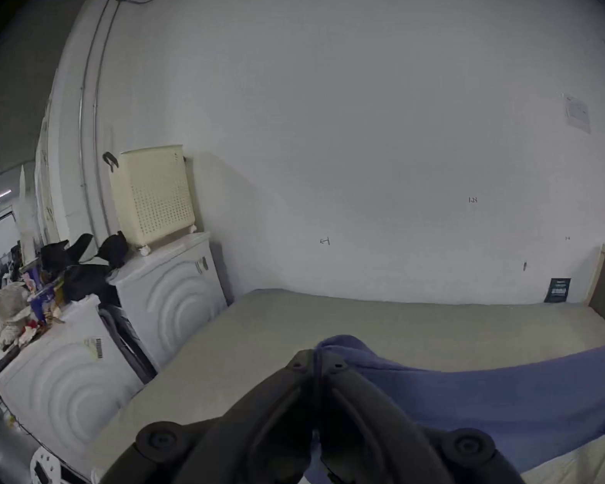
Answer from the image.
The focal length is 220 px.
Say whether the spot at (319,98) sits closer to the lens than the spot at (283,264) does.
Options: Yes | No
Answer: Yes
What depth would a depth sensor at the camera report for the spot at (286,345)?
Options: 17.0 centimetres | 35.0 centimetres | 147.4 centimetres | 71.8 centimetres
Answer: 71.8 centimetres
Estimate the camera's range to the spot at (248,363).
Options: 64.2 centimetres | 118.7 centimetres | 34.7 centimetres | 219.5 centimetres
Answer: 64.2 centimetres
For this image, determine the depth of the spot at (453,164).
Options: 68.0 centimetres | 43.7 centimetres | 28.0 centimetres | 105.8 centimetres
Answer: 68.0 centimetres
The spot at (416,161) — depth?
Options: 73.7 centimetres | 112.3 centimetres
Answer: 73.7 centimetres
How far does the spot at (500,204) lie from the point of view of this shot?
Options: 269.9 centimetres | 63.5 centimetres | 556.3 centimetres | 130.9 centimetres
Answer: 63.5 centimetres
How far is the spot at (500,204) away from the spot at (453,164)?
Options: 12.0 centimetres | 26.4 centimetres
Answer: 26.4 centimetres
Estimate, in the real 3D scene, the distance from the spot at (283,264) to the spot at (416,161).
Options: 22.5 centimetres | 144.5 centimetres | 77.7 centimetres | 41.8 centimetres
Answer: 77.7 centimetres
